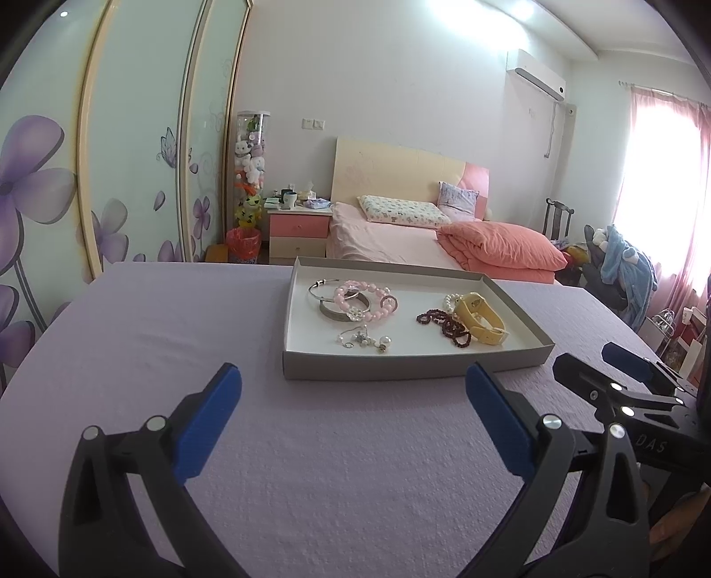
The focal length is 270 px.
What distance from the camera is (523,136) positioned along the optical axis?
2.164 metres

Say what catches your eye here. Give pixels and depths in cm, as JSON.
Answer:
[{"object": "lilac-covered table", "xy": [178, 319], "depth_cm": 28.0}]

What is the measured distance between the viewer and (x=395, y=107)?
1.903 meters

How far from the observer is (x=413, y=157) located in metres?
2.090

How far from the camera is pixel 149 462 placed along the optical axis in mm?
45

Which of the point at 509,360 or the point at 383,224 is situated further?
the point at 383,224

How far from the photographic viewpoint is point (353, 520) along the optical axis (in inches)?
5.20

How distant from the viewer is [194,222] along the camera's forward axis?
1397 mm

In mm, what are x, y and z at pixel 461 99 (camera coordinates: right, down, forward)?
(981, -1748, 1916)

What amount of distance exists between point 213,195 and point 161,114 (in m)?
0.954

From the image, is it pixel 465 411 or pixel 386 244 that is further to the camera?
pixel 386 244

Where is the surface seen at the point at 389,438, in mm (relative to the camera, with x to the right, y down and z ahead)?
(29, 121, 197)

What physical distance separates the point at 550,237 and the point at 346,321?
2.935 metres

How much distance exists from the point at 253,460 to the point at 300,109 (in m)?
2.278

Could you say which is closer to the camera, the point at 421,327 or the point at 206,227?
the point at 421,327

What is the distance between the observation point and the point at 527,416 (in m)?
0.067

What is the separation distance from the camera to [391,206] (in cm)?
194.5

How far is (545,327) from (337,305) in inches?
13.92
